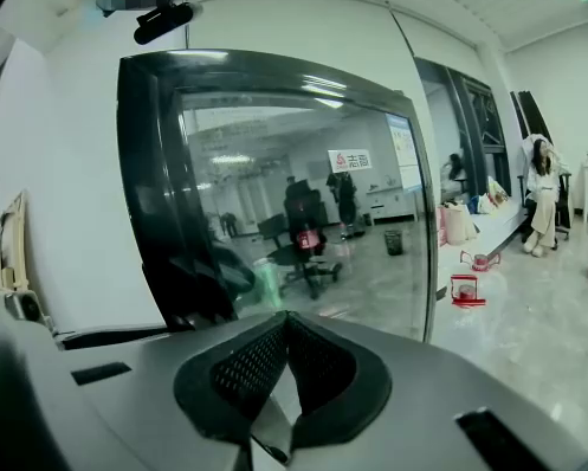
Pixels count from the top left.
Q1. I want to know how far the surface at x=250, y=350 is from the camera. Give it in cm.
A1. Approximately 7.0 cm

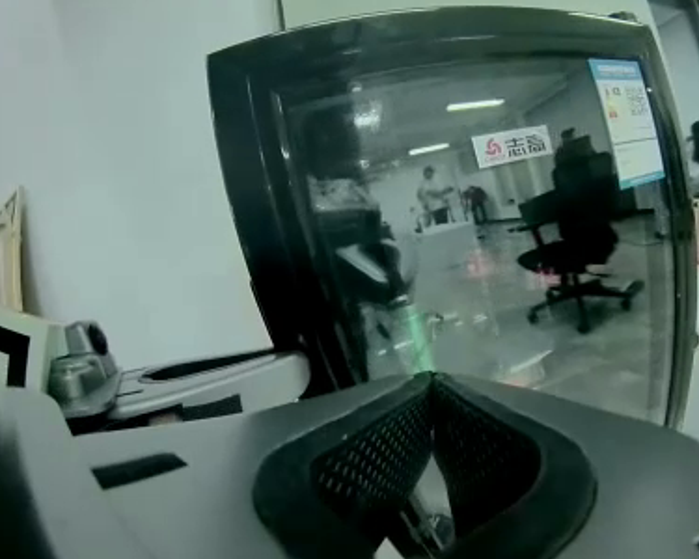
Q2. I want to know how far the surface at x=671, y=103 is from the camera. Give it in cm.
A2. Approximately 11.6 cm

